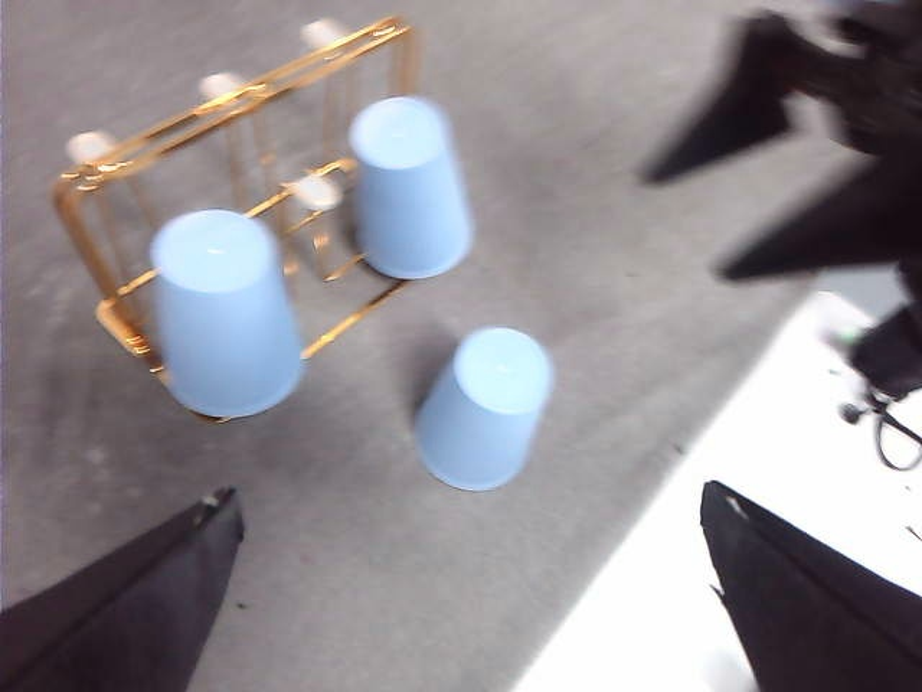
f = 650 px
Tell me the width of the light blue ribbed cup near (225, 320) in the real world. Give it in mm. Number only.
70
